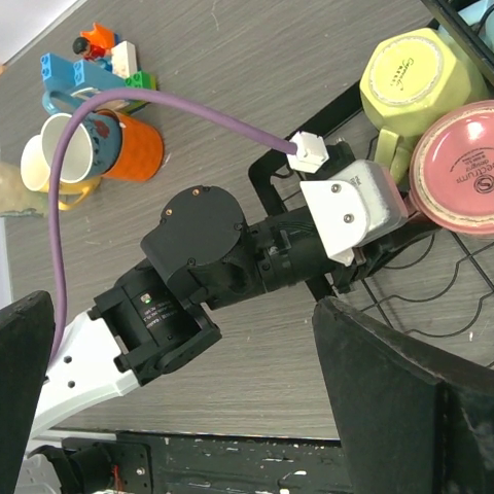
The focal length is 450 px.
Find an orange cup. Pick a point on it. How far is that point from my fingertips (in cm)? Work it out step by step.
Where the fingertips would meet: pixel (182, 306), depth: about 14.9 cm
Orange cup: pixel (140, 159), depth: about 59.7 cm
Forward = object depth - fingertip depth = 59.7 - 14.9 = 44.8 cm
Right of the fingertips: about -6.5 cm
Down from the fingertips: about -14.3 cm
Distance = sqrt(forward^2 + right^2 + down^2) = sqrt(44.8^2 + (-6.5)^2 + (-14.3)^2) = 47.5 cm
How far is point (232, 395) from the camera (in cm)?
55.4
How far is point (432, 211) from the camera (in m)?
0.297
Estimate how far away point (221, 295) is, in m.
0.339
